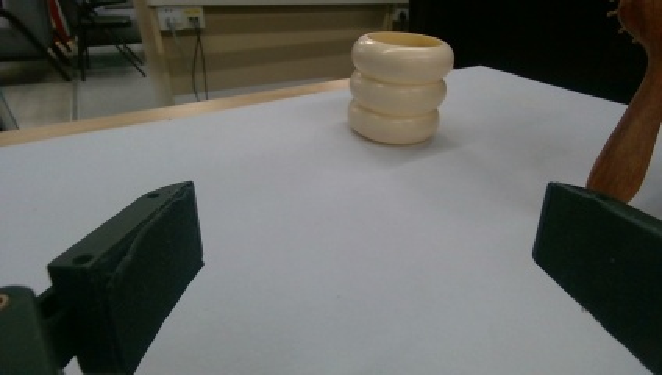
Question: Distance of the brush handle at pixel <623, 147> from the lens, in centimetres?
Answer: 22.6

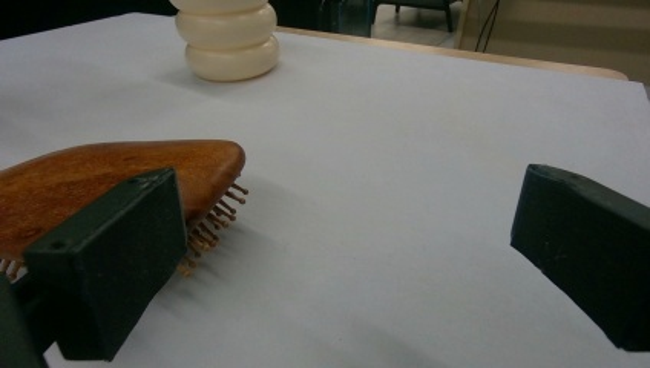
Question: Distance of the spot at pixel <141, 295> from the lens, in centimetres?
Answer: 6.8

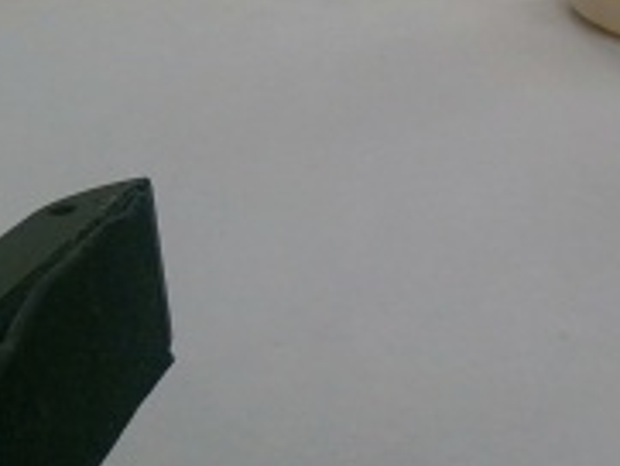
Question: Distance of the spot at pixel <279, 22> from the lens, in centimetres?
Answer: 36.5

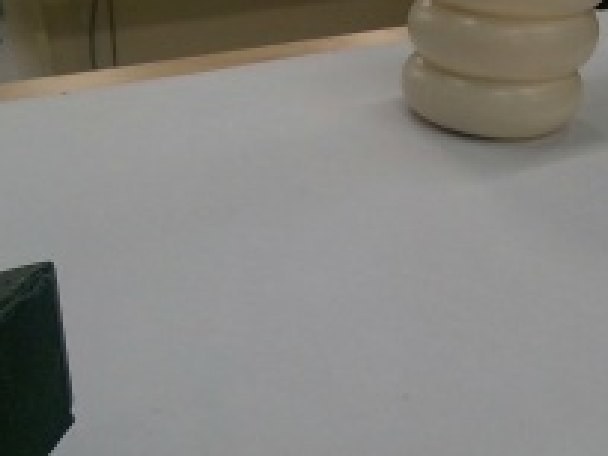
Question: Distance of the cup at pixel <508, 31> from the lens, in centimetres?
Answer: 33.0

